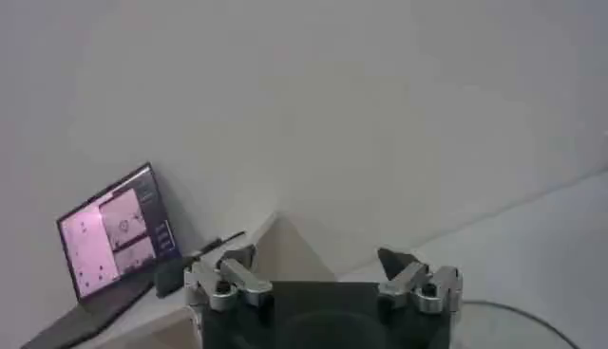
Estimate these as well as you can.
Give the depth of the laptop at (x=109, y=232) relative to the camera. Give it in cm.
78.9 cm.

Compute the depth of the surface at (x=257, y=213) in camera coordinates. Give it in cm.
73.3 cm.

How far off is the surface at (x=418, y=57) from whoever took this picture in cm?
57.8 cm.

